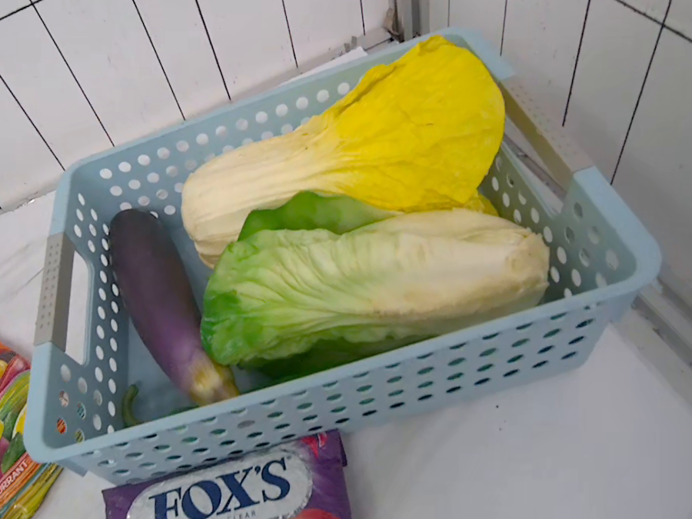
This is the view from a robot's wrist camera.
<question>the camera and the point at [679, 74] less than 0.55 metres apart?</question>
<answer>yes</answer>
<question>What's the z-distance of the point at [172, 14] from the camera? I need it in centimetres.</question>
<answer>It's roughly 45.4 centimetres from the lens.</answer>
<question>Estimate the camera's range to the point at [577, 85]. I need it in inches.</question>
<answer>Estimated at 15.7 inches.</answer>
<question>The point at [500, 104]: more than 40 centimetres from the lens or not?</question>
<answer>no</answer>
